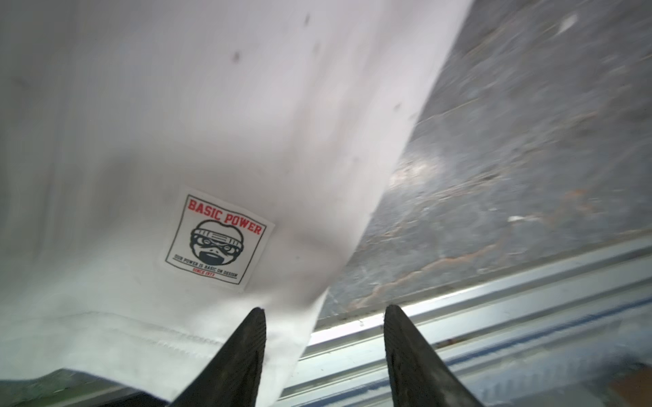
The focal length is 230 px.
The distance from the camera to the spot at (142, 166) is 9 centimeters.
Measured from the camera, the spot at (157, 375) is 12 centimeters away.
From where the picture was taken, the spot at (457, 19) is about 9 centimeters away.
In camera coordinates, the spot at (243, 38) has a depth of 8 centimeters.
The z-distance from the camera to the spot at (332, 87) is 9 centimeters.
